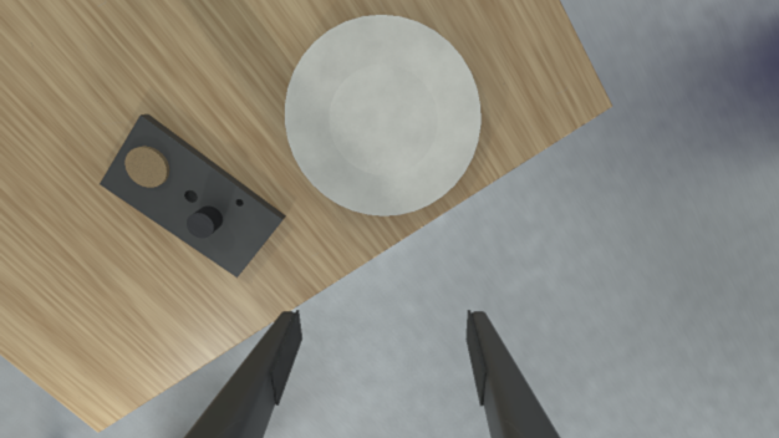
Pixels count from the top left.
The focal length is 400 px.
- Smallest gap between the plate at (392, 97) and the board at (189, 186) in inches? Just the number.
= 2.4
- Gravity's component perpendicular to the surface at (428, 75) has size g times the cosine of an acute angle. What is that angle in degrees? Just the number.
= 20
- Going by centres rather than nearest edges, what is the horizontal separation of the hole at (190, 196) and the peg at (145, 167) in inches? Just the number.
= 2.2
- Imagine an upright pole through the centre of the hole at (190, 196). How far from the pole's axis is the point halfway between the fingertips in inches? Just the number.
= 9.7
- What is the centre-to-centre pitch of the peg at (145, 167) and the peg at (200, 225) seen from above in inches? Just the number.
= 3.4
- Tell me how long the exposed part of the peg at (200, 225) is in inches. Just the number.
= 1.0
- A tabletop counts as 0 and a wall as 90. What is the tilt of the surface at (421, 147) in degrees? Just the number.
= 0
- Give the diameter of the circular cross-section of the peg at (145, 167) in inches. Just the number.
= 1.8
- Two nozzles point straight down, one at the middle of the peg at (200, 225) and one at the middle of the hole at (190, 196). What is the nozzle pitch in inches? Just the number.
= 1.3
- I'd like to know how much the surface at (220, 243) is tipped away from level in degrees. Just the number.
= 0
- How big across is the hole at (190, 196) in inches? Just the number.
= 0.6
